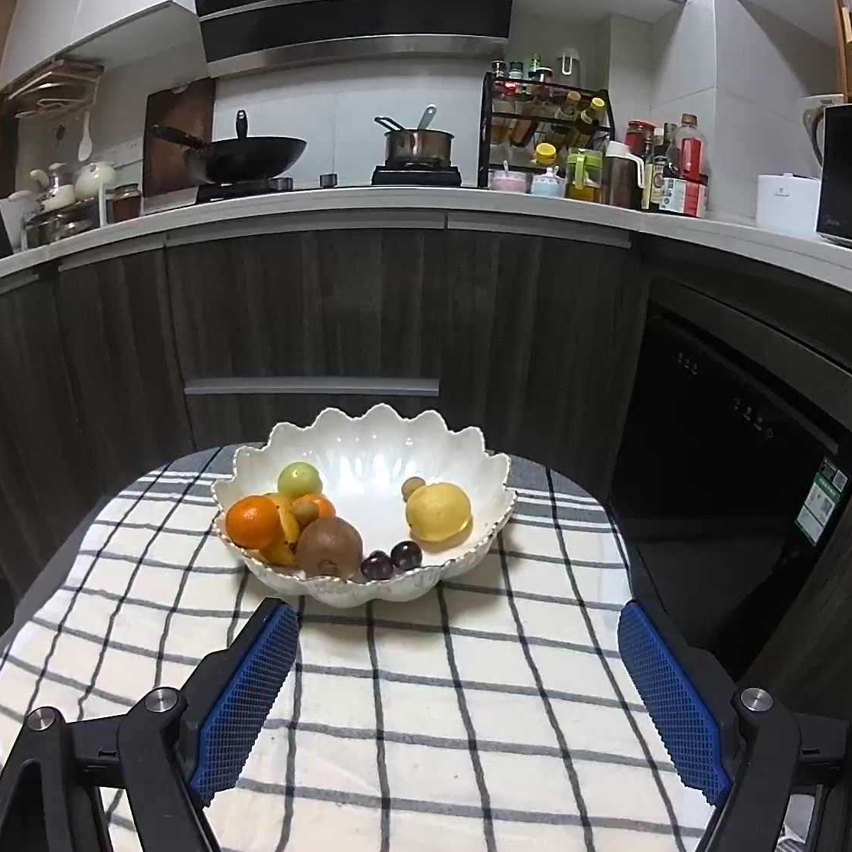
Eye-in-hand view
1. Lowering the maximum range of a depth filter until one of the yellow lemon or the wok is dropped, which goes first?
the wok
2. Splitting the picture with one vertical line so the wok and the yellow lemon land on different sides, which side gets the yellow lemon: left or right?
right
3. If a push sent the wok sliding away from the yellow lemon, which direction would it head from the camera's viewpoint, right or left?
left
